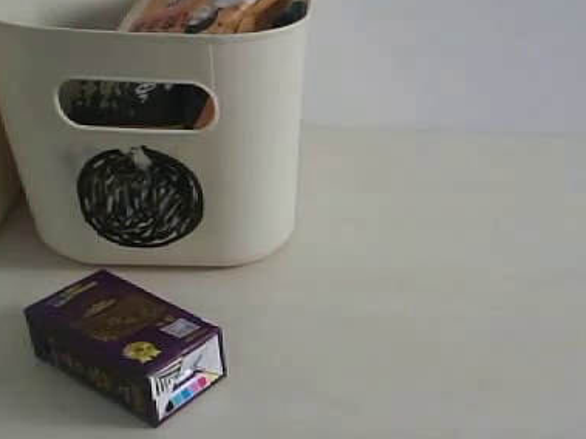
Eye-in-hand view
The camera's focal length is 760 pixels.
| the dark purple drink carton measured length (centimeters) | 9.4 |
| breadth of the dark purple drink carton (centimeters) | 5.5 |
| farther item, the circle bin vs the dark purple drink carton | circle bin |
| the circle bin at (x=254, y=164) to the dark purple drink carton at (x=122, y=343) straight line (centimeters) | 13.2 |
